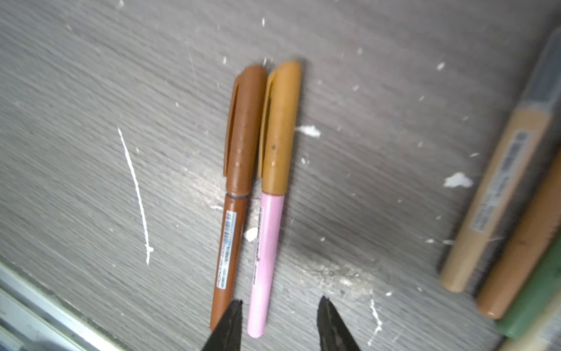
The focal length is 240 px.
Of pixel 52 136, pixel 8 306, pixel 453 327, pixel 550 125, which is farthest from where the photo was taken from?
pixel 8 306

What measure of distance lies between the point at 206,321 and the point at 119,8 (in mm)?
176

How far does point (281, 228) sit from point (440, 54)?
4.24 inches

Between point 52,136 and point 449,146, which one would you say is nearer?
point 449,146

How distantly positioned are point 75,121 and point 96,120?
16mm

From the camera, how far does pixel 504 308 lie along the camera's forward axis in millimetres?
109

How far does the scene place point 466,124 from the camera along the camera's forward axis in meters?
0.108

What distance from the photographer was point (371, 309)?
5.08 inches

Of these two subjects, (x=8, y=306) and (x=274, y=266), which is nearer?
(x=274, y=266)

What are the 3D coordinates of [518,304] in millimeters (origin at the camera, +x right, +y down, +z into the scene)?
(108, 55, 108)

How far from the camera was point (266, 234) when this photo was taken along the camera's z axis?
12.2cm

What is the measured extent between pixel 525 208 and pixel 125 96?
0.211 meters

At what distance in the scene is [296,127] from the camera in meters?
0.122

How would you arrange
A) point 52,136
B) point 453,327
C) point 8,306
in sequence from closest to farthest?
point 453,327, point 52,136, point 8,306

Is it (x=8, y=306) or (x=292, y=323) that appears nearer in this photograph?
(x=292, y=323)

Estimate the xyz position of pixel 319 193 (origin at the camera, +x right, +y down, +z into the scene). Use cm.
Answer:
(2.0, 0.9, 12.5)

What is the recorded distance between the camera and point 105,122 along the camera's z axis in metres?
0.143

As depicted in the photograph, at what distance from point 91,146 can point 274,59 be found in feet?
0.398

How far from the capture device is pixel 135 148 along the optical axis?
0.142 metres

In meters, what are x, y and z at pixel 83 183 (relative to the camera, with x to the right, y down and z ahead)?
(-0.124, 0.005, 0.153)

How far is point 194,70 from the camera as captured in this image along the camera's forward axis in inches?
5.04

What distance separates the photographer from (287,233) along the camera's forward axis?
0.132 meters

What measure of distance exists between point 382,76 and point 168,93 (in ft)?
0.365
